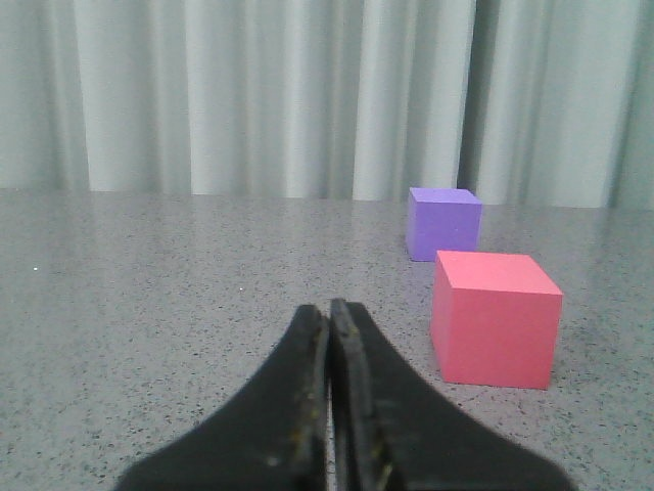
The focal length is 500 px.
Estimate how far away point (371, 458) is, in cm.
6.9
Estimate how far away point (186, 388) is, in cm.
28.4
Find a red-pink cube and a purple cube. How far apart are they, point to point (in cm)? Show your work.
Red-pink cube: at (496, 314), depth: about 28.1 cm
Purple cube: at (444, 219), depth: about 47.1 cm
Gap in the image plane: about 5.6 cm
Depth gap = 47.1 - 28.1 = 19.0 cm
Distance = sqrt(gap in the image plane^2 + depth gap^2) = sqrt(5.6^2 + 19.0^2) = 19.8 cm
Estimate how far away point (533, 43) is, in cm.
67.2
